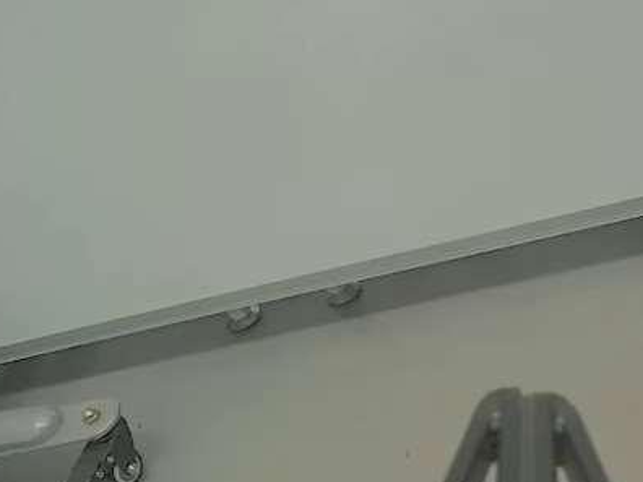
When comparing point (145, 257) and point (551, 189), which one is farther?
point (145, 257)

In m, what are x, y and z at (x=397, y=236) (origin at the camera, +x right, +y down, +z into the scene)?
(0.068, -0.004, 0.717)

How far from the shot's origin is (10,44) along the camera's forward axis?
0.66m

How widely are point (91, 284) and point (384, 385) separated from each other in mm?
290

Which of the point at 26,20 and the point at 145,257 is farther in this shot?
the point at 145,257

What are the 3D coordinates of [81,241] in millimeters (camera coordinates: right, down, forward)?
(-206, 4, 767)

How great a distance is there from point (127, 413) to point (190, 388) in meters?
0.07

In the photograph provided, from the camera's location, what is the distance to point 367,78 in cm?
63.0

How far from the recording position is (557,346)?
0.66m

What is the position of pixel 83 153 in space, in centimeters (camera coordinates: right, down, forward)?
(-18.6, -6.7, 70.9)

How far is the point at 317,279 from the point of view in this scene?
761mm

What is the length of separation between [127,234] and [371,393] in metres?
0.26

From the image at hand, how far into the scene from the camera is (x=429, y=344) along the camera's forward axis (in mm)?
731

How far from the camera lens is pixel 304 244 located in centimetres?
73.6

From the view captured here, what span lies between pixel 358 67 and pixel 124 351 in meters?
0.46

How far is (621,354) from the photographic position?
0.62 metres

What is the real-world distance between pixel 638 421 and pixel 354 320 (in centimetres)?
32.0

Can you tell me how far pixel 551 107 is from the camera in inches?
24.39

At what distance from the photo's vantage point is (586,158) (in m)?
0.64

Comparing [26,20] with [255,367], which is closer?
[26,20]

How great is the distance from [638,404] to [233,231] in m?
0.38
